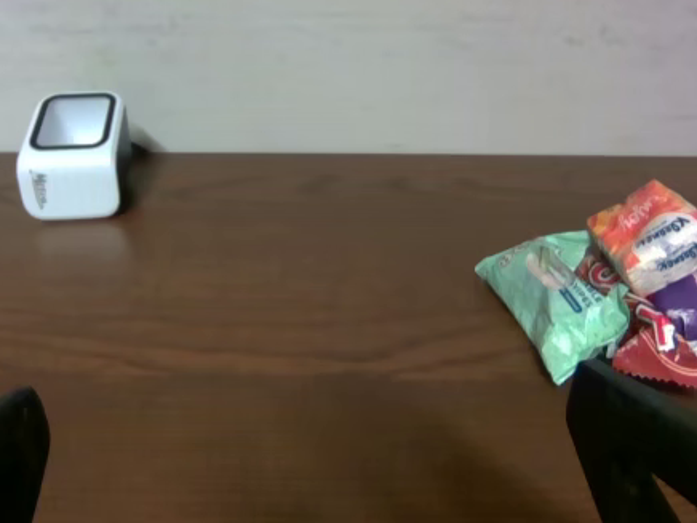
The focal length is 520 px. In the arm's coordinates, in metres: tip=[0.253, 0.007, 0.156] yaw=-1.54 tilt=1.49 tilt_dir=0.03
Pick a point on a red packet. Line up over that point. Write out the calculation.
Red packet: pixel (654, 355)
Going straight down, the gripper lands: below the picture
Offset right in the picture: about 0.202 m
Offset up in the picture: about 0.151 m
Picture right, in the arm's axes = (cos(yaw), sin(yaw)) = (cos(-1.54), sin(-1.54)) = (0.031, -1.000)
Picture up, in the arm's axes = (-sin(yaw), cos(yaw)) = (1.000, 0.031)
Move = offset right * picture right + offset up * picture up = 0.202 * (0.031, -1.000) + 0.151 * (1.000, 0.031) = (0.157, -0.197) m
New position = tip + move = (0.253, 0.007) + (0.157, -0.197) = (0.410, -0.190) m
Distance to move = sqrt(0.157^2 + (-0.197)^2) = 0.252 m
Lined up before moving (within 0.02 m)? 0.252 >= 0.02, so no
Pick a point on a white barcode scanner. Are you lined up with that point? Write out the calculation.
White barcode scanner: pixel (75, 152)
Going straight down, the gripper lands: below the picture
Offset right in the picture: about -0.196 m
Offset up in the picture: about 0.372 m
Picture right, in the arm's axes = (cos(yaw), sin(yaw)) = (cos(-1.54), sin(-1.54)) = (0.031, -1.000)
Picture up, in the arm's axes = (-sin(yaw), cos(yaw)) = (1.000, 0.031)
Move = offset right * picture right + offset up * picture up = -0.196 * (0.031, -1.000) + 0.372 * (1.000, 0.031) = (0.366, 0.208) m
New position = tip + move = (0.253, 0.007) + (0.366, 0.208) = (0.619, 0.215) m
Distance to move = sqrt(0.366^2 + 0.208^2) = 0.421 m
Lined up (within 0.02 m)? 0.421 >= 0.02, so no
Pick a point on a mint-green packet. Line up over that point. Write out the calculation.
Mint-green packet: pixel (573, 320)
Going straight down, the gripper lands: below the picture
Offset right in the picture: about 0.168 m
Offset up in the picture: about 0.178 m
Picture right, in the arm's axes = (cos(yaw), sin(yaw)) = (cos(-1.54), sin(-1.54)) = (0.031, -1.000)
Picture up, in the arm's axes = (-sin(yaw), cos(yaw)) = (1.000, 0.031)
Move = offset right * picture right + offset up * picture up = 0.168 * (0.031, -1.000) + 0.178 * (1.000, 0.031) = (0.183, -0.162) m
New position = tip + move = (0.253, 0.007) + (0.183, -0.162) = (0.436, -0.155) m
Distance to move = sqrt(0.183^2 + (-0.162)^2) = 0.244 m
Lined up before moving (within 0.02 m)? 0.244 >= 0.02, so no
